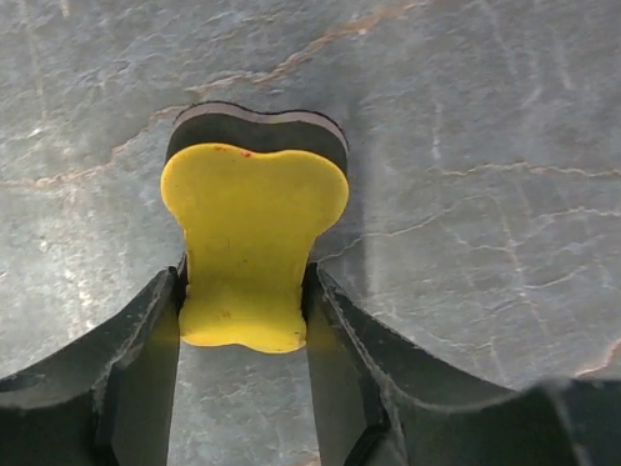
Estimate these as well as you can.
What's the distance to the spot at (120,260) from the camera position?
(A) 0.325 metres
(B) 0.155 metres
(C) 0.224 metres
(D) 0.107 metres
B
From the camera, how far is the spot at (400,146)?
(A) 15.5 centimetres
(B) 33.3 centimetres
A
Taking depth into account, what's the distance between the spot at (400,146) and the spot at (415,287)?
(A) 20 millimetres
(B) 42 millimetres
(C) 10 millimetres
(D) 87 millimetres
B
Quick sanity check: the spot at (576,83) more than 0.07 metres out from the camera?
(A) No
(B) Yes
B
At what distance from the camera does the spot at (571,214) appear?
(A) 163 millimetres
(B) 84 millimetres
A
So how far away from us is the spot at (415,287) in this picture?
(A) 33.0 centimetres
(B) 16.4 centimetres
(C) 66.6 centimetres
B
